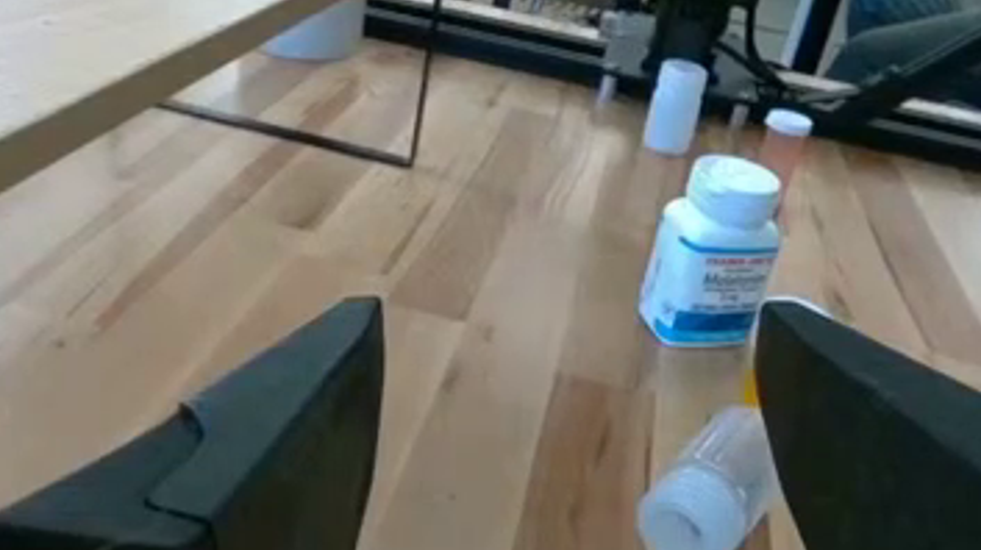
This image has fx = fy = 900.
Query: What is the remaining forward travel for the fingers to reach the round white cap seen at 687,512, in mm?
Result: Around 141 millimetres forward.
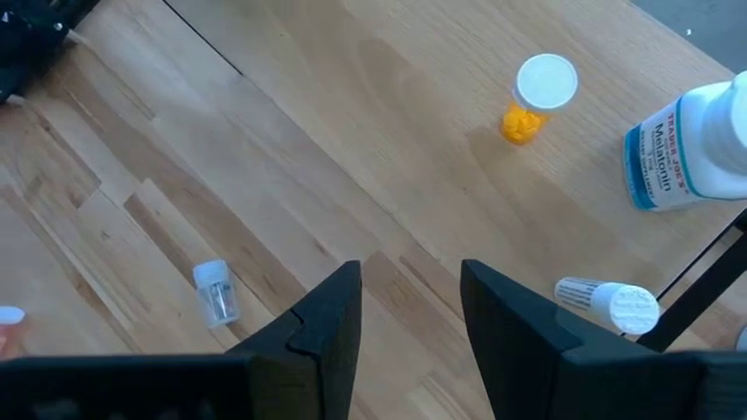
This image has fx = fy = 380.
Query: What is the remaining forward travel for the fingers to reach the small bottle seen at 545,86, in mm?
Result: Around 83 millimetres forward.
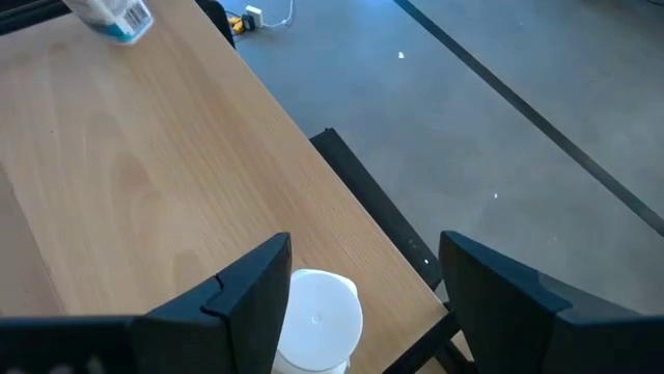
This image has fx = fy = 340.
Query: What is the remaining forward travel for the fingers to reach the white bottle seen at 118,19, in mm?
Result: Around 214 millimetres forward.
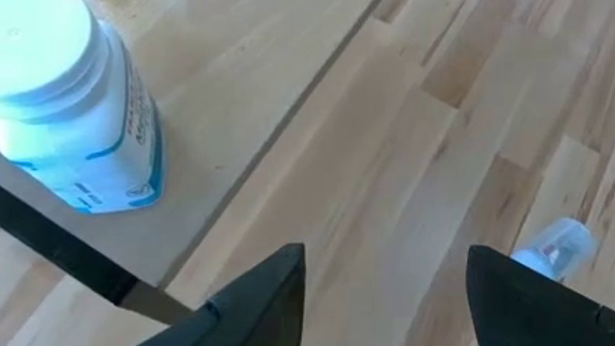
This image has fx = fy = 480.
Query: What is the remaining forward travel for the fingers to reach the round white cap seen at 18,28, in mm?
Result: Around 32 millimetres forward.
